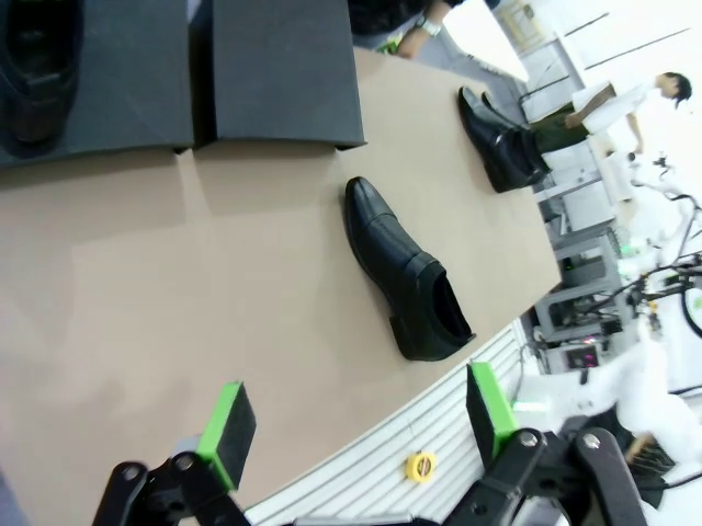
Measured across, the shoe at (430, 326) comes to 8.0 cm.
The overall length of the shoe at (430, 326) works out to 26.7 cm.
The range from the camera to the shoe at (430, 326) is 48.1 cm.
